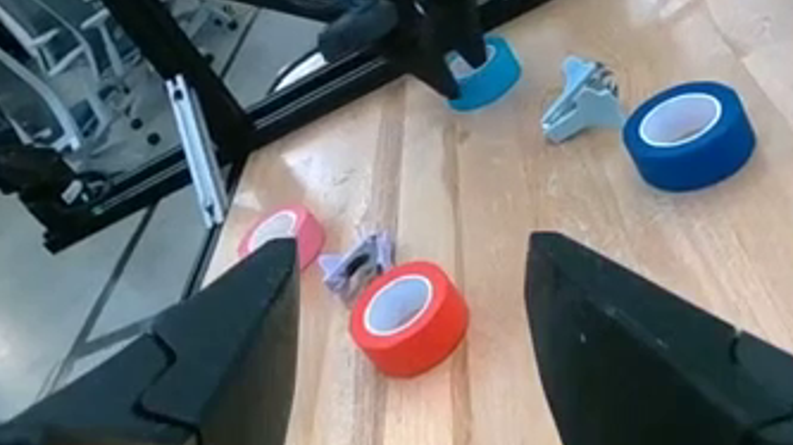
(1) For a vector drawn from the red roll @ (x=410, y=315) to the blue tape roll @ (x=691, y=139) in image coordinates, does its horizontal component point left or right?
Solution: Right.
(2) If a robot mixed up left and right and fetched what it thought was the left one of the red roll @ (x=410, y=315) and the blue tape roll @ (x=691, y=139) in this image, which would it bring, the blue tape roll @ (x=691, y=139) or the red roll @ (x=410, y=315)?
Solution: The blue tape roll.
